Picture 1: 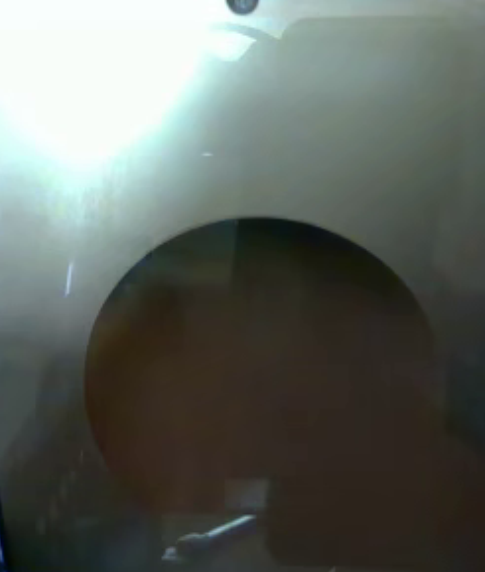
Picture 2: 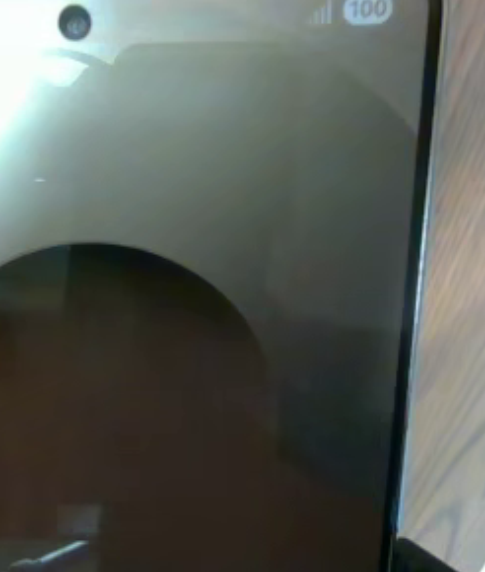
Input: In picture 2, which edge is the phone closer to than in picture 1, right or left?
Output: left
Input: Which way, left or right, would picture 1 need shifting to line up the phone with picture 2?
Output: left
